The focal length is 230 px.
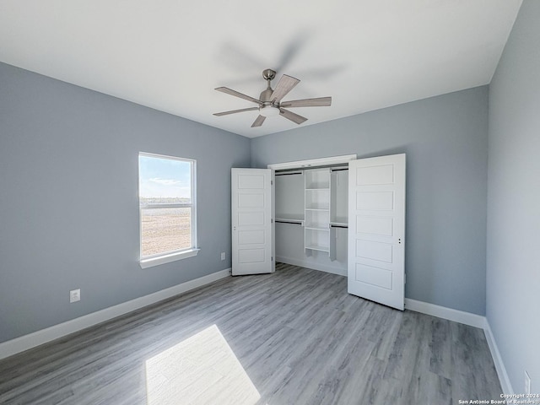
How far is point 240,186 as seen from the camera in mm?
4406

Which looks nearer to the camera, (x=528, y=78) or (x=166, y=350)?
(x=528, y=78)

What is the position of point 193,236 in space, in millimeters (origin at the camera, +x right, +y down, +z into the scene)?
(-1301, 582, 3889)

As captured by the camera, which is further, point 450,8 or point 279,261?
point 279,261

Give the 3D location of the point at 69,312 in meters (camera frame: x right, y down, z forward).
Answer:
(-2.23, 1.22, 2.54)

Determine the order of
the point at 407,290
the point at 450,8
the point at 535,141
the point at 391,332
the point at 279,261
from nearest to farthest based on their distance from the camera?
the point at 535,141 → the point at 450,8 → the point at 391,332 → the point at 407,290 → the point at 279,261

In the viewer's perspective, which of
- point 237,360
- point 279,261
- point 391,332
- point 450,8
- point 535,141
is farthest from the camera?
point 279,261

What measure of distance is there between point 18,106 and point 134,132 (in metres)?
1.07

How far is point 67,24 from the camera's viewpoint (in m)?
1.71

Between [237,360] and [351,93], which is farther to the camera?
[351,93]

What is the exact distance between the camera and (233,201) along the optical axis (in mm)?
4402

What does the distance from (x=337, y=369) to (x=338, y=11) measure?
2.83m

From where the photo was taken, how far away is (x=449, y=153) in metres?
2.81

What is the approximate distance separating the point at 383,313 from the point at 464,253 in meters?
1.22

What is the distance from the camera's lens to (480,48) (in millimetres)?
1975

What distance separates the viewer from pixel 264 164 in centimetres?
472

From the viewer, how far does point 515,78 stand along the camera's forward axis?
167cm

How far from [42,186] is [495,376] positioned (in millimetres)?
4552

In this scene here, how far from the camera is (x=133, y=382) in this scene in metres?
1.85

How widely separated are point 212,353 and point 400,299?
2438 millimetres

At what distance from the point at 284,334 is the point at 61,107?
3.49 m

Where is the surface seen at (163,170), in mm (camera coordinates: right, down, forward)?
(-1641, -499, 3510)

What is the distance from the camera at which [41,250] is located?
236cm
